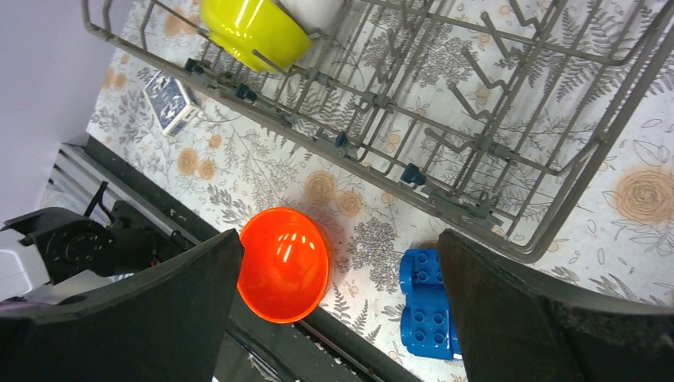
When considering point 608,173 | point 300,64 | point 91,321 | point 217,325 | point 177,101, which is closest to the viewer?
point 91,321

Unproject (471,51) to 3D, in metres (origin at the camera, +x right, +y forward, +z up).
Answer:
(0.127, 0.331, 0.139)

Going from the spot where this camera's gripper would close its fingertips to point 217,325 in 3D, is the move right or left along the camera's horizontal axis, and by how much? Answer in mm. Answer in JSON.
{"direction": "left", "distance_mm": 42}

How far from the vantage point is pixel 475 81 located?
327 millimetres

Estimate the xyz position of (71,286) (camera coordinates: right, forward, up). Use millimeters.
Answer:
(-309, 390, -104)

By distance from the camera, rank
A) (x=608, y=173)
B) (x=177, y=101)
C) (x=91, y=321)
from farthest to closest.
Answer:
(x=177, y=101) > (x=608, y=173) > (x=91, y=321)

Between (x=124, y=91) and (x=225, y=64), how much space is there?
8.50 inches

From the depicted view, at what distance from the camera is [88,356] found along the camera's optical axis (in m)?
0.060

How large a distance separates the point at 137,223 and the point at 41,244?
0.152 meters

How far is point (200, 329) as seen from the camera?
0.106 meters

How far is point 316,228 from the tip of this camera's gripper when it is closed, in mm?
174

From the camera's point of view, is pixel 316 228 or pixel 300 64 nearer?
pixel 316 228

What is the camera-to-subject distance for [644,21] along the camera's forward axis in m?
0.275

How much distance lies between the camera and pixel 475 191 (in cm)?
31.9

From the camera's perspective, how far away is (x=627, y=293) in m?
0.266

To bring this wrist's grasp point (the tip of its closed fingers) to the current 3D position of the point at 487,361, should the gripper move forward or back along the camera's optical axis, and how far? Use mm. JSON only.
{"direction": "back", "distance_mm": 51}

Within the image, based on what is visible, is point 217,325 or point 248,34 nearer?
point 217,325

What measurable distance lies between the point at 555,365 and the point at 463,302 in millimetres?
49

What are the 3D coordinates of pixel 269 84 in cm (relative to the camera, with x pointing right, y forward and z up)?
(-8.8, 43.0, 13.8)

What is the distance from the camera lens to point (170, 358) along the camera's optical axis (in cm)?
8.8

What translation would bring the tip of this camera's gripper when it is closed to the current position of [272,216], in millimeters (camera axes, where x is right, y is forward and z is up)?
(-68, 199, -3)

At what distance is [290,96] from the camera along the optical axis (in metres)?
0.416

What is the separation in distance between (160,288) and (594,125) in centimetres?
33.5

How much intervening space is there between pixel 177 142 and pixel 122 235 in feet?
0.479

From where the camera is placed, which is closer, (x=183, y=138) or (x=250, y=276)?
(x=250, y=276)

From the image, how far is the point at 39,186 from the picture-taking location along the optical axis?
628 mm

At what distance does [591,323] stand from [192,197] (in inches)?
18.94
